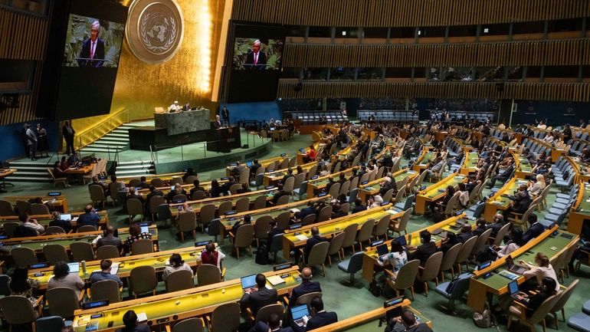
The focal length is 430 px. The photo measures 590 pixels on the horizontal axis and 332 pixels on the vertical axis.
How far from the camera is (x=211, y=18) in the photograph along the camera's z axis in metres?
26.4

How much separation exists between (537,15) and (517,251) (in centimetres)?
2539

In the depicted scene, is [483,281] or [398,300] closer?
[398,300]

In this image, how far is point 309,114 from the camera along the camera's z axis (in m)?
34.2

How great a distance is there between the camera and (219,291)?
6.62 metres

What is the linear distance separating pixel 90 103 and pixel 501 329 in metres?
18.0

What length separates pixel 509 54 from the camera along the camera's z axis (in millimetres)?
29453

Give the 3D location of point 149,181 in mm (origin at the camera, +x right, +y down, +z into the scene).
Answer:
(-4991, 527, 14672)

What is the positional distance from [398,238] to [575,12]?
1028 inches

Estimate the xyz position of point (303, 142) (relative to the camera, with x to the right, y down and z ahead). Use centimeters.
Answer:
(59, -153, 2844)

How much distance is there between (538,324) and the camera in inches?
275

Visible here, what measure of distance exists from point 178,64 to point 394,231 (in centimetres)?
1865

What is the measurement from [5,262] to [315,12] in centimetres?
2722

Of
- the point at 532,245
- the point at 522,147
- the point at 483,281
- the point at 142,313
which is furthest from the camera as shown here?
the point at 522,147

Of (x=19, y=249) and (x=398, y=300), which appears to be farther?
(x=19, y=249)

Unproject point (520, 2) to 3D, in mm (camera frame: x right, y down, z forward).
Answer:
(14869, -10754, 28125)

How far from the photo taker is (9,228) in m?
9.74

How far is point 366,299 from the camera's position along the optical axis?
804cm

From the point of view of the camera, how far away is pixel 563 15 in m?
26.8

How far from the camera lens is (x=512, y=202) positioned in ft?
37.8

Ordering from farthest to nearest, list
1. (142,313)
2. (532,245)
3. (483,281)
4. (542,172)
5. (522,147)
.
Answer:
(522,147) → (542,172) → (532,245) → (483,281) → (142,313)

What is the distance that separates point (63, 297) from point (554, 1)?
3122 cm

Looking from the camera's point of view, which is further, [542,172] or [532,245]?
[542,172]
